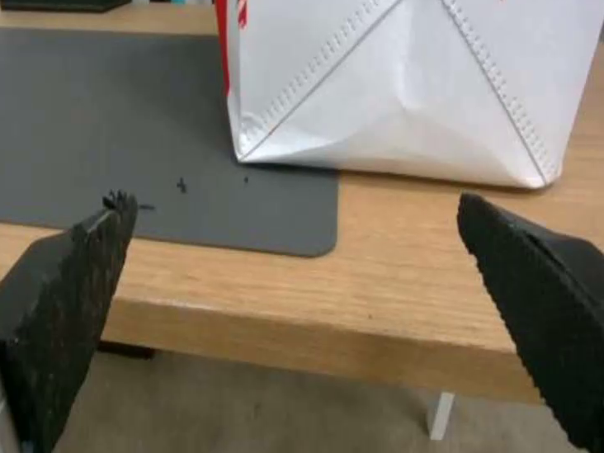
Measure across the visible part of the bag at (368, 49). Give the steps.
True size ≈ 22.5 cm
Endpoints: (222, 49), (594, 49)
Apparent size = 594 - 222 = 372 px
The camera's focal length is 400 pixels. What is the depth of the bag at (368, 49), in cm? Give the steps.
Depth = focal length · true size / apparent size = 400 · 22.5 / 372 = 24.2 cm
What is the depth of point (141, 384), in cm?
122.0
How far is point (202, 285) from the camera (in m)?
0.201
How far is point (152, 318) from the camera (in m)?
0.197
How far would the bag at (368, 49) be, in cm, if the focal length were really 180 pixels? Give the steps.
Depth = focal length · true size / apparent size = 180 · 22.5 / 372 = 10.9 cm
